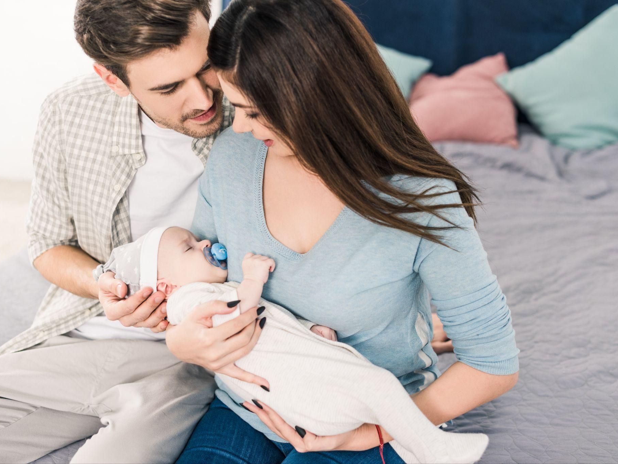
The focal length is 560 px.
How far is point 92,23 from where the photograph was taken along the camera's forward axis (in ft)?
4.13

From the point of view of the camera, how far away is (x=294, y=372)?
1.04m

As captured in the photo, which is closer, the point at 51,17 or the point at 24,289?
the point at 24,289

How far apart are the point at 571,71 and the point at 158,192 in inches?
84.9

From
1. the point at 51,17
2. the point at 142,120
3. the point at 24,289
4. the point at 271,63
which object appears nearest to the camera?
the point at 271,63

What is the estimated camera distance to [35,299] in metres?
1.77

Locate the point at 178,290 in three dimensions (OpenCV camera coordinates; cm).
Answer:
(-28, 13, 121)

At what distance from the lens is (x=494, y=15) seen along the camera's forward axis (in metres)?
3.01

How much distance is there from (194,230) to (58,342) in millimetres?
465

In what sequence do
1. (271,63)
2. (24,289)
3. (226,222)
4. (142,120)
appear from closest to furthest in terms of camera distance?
(271,63) → (226,222) → (142,120) → (24,289)

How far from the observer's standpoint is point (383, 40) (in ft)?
10.4

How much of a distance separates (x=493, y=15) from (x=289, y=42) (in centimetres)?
249

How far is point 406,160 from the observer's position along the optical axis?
3.41ft

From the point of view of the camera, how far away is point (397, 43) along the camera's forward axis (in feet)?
10.3

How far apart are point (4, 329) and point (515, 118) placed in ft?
7.77

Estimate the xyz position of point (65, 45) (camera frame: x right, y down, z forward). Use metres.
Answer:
(-1.45, -1.11, 3.35)

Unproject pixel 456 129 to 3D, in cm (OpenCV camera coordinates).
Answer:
(71, -50, 269)

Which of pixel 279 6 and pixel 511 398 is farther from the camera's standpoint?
pixel 511 398

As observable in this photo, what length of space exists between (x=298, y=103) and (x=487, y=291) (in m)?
0.48

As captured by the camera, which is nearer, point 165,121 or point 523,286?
point 165,121

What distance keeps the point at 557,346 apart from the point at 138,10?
1.32 metres

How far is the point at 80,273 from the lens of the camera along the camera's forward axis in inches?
57.0

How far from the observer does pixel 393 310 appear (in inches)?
42.8
